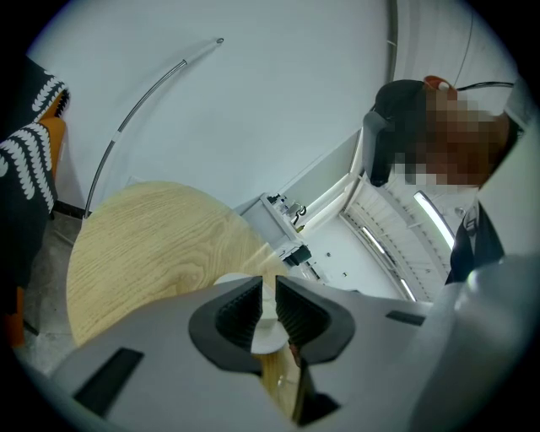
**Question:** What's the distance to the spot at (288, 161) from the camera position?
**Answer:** approximately 975mm

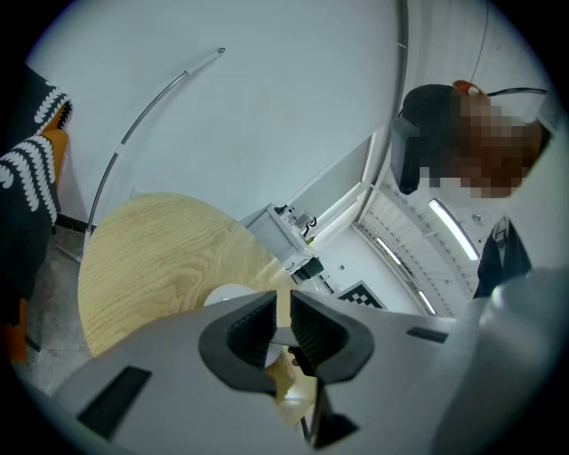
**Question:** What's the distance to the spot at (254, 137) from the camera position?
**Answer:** approximately 621mm

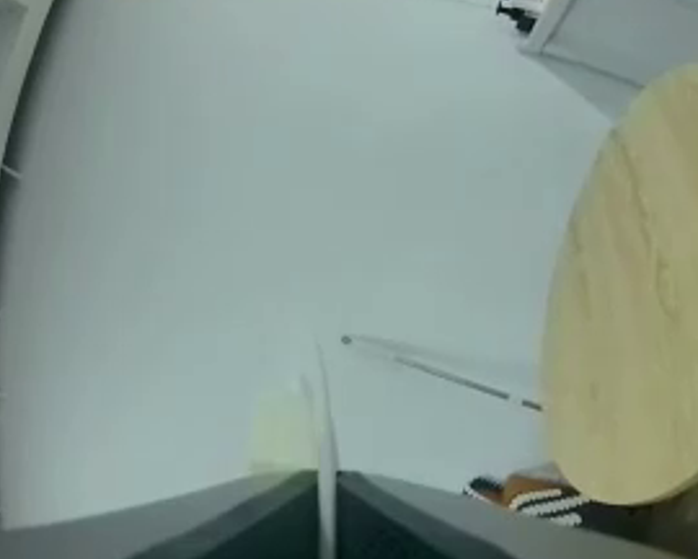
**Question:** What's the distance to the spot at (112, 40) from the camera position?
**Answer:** approximately 1234mm

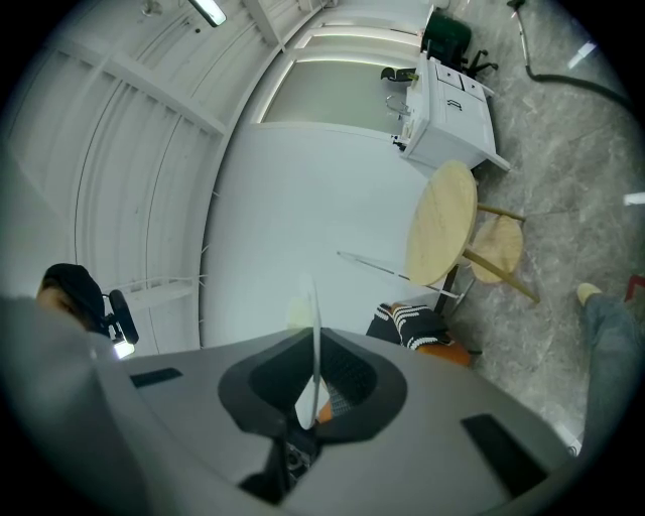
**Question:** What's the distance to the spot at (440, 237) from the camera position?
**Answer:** approximately 492mm

